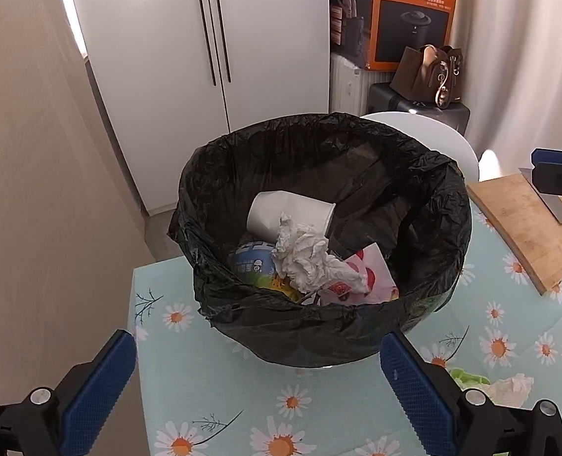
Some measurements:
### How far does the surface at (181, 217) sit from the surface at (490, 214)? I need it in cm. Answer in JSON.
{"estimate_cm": 51.1}

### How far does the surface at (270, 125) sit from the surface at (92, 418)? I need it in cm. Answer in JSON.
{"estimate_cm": 30.5}

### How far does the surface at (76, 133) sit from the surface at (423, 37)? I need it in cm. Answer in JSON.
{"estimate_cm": 130.6}

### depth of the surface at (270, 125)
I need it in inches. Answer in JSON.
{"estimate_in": 12.4}

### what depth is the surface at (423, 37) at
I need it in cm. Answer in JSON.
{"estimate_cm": 96.9}

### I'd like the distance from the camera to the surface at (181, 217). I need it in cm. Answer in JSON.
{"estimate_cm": 21.7}

